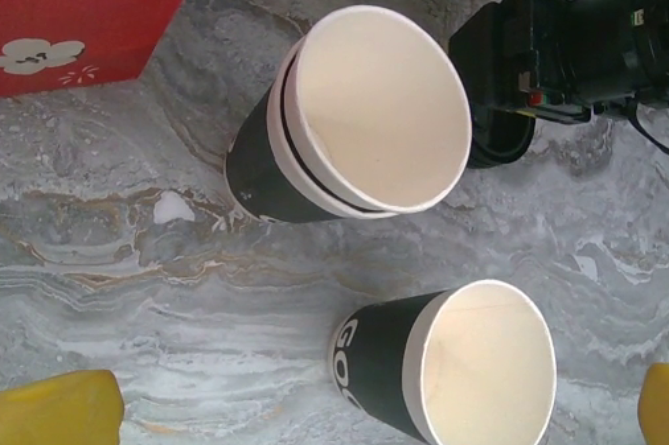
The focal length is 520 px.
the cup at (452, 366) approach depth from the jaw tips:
162 millimetres.
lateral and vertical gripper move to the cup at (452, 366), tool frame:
Right: 45 millimetres, then down: 144 millimetres.
